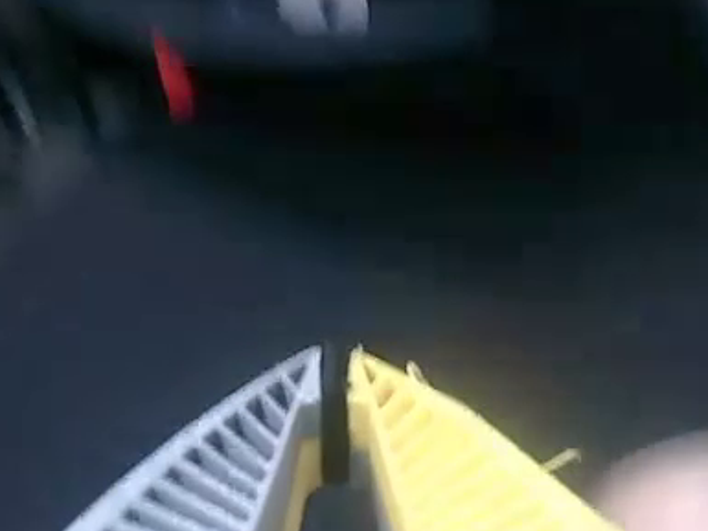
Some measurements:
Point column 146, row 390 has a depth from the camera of 43.4 cm.
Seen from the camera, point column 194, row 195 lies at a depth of 60.5 cm.
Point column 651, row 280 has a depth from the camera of 44.1 cm.
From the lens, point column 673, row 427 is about 35.6 cm away.
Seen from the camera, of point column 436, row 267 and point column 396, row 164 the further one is point column 396, row 164.
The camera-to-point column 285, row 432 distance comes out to 11.0 cm.
